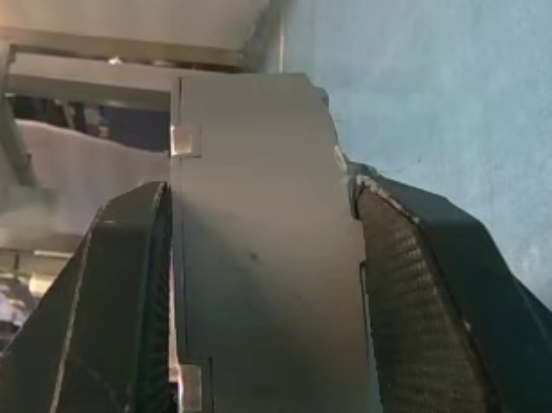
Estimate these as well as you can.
### Estimate the distance from the camera to the spot at pixel column 191, row 356.
A) 0.063 m
B) 0.089 m
C) 0.126 m
D) 0.179 m
B

### Estimate the distance from the camera to the spot at pixel column 259, row 343.
A) 0.265 m
B) 0.155 m
C) 0.090 m
D) 0.454 m
C

### Estimate the distance from the camera to the spot at pixel column 284, row 18.
A) 0.752 m
B) 1.531 m
C) 0.369 m
D) 3.119 m
A

### Estimate the distance from the camera to the spot at pixel column 236, row 372.
A) 0.090 m
B) 0.044 m
A

### Estimate the distance from the camera to the spot at pixel column 8, row 266.
A) 0.482 m
B) 1.014 m
C) 0.229 m
B

